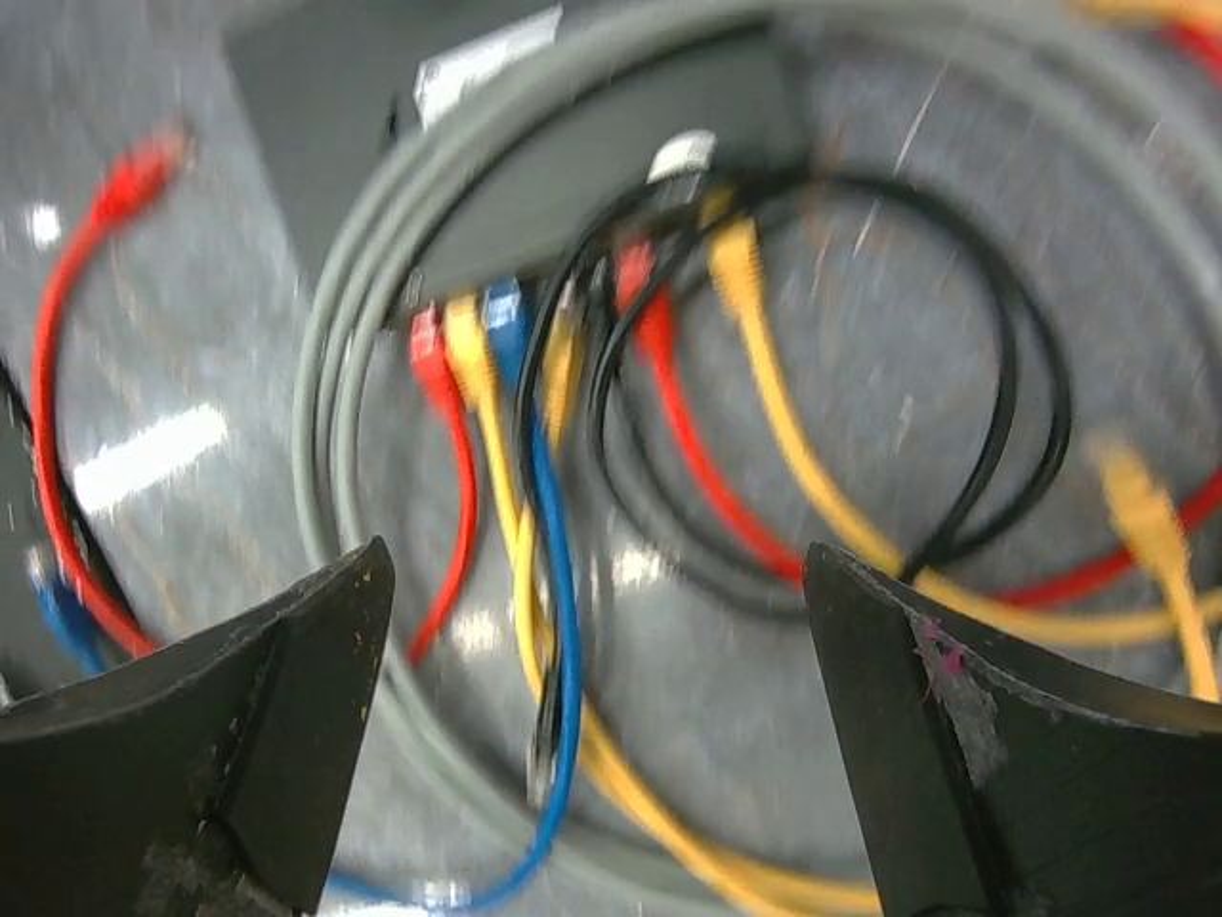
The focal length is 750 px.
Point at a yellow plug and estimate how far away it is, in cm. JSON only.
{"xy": [1142, 514], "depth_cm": 20.7}
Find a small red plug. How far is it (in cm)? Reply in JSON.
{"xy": [142, 172], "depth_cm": 26.9}
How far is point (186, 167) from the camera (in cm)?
26.7
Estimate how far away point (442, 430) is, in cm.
26.3
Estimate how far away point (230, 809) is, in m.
0.084
